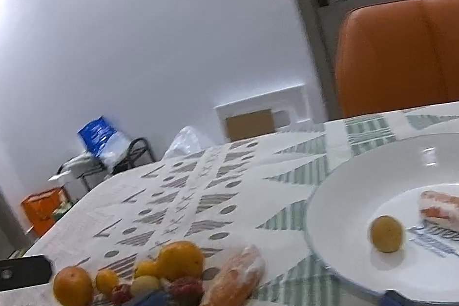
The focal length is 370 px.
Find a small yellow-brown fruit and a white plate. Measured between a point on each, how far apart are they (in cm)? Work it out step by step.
Small yellow-brown fruit: at (386, 232), depth ≈ 24.3 cm
White plate: at (386, 179), depth ≈ 30.7 cm
Difference in the image plane ≈ 4.6 cm
Depth difference = 30.7 - 24.3 = 6.4 cm
Straight-line distance = √(difference in the image plane² + depth difference²) = √(4.6² + 6.4²) = 7.9 cm
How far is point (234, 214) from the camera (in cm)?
36.6
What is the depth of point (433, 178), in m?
0.297
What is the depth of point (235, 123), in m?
1.777
